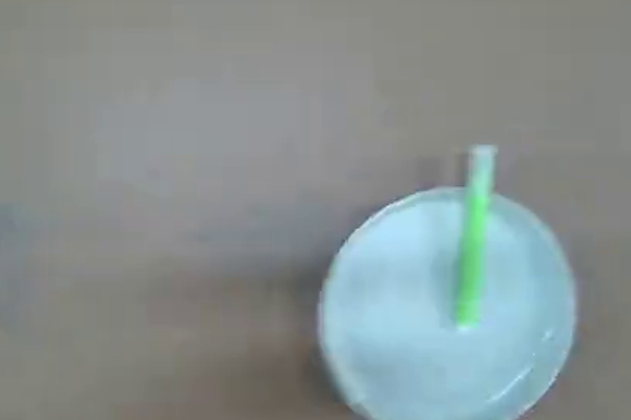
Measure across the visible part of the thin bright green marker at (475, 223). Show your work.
Real size ≈ 13.3 cm
Endpoints: (466, 329), (482, 144)
Size in the image = √((482 - 466)² + (329 - 144)²) = 186 px
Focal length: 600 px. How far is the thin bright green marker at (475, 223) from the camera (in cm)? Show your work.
Distance = focal length · real size / size in the image = 600 · 13.3 / 186 = 42.9 cm
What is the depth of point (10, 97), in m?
0.420
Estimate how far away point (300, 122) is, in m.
0.429
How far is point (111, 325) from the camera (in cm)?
44.2
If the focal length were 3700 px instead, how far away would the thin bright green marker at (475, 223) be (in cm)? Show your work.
Distance = focal length · real size / size in the image = 3700 · 13.3 / 186 = 264.6 cm
